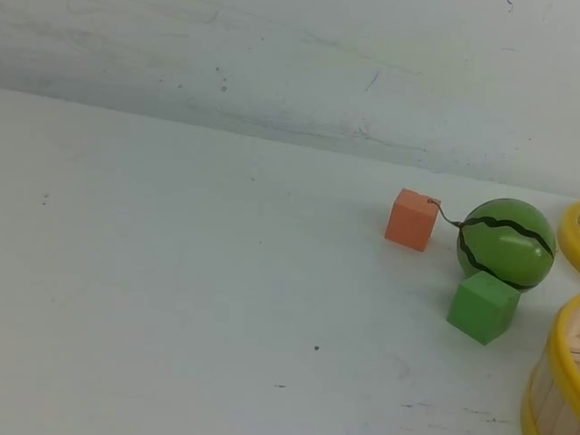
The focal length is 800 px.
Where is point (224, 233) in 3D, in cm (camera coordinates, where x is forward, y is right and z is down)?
(63.7, -5.1, 1.3)

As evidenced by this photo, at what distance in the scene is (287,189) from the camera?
72.9 cm

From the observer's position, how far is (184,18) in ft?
2.520

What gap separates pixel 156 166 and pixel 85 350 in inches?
10.28

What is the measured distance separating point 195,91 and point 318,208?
0.636 feet

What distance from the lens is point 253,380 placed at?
48.9 centimetres

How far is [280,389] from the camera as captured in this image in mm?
487

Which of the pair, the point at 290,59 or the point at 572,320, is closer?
the point at 572,320

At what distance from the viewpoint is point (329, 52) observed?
2.561ft

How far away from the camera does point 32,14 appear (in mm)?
773

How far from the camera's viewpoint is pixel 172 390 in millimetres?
470

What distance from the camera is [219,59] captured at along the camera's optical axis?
78.9 centimetres

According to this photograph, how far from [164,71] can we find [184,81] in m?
0.021

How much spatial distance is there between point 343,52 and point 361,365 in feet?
1.201

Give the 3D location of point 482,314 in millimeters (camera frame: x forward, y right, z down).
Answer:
(560, 136, 69)

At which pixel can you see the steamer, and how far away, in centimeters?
[566, 410], 43.8 centimeters

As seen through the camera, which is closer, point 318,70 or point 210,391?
point 210,391

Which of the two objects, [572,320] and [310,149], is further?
[310,149]
